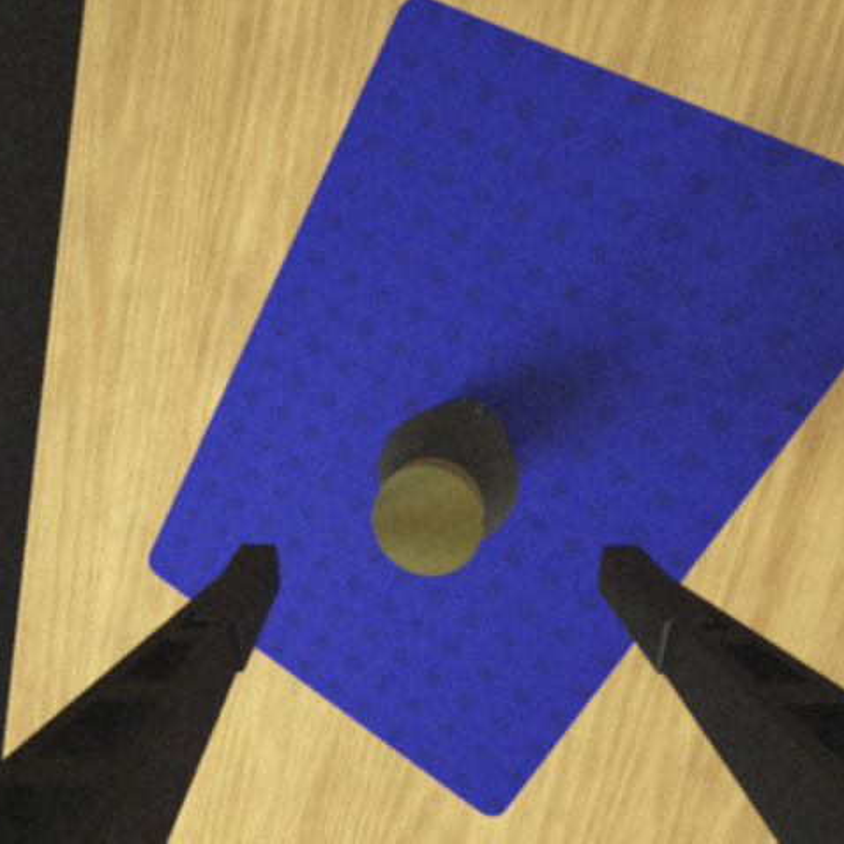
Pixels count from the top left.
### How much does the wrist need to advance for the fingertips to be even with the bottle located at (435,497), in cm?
1.3 cm

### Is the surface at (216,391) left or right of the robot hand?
Left

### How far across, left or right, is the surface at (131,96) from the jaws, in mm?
Left 213 mm

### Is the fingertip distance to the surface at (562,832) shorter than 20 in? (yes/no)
Yes

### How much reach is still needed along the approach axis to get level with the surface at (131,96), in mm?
278 mm

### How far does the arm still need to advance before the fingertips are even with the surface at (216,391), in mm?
224 mm

